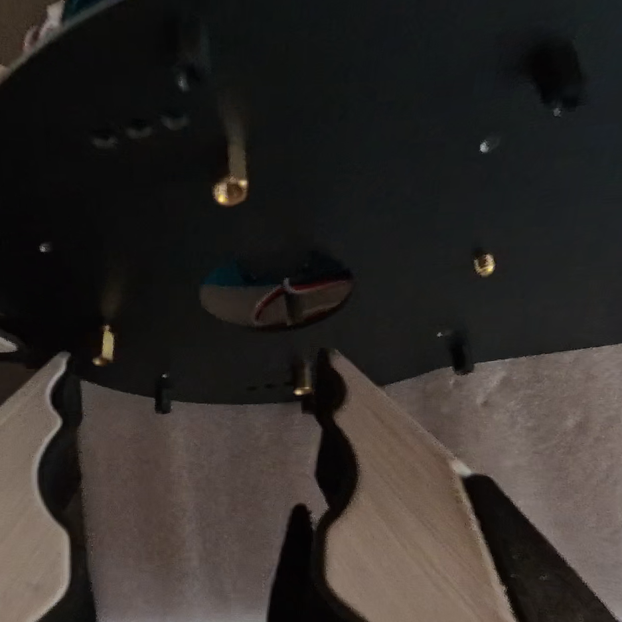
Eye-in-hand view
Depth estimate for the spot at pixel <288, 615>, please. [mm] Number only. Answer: 190
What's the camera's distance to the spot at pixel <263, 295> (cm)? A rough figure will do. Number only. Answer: 15
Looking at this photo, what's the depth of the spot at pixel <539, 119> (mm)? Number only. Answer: 106
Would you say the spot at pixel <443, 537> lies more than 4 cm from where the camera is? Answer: yes
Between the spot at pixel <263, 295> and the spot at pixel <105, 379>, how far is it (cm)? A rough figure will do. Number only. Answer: 7
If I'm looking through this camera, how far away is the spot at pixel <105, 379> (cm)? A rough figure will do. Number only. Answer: 18
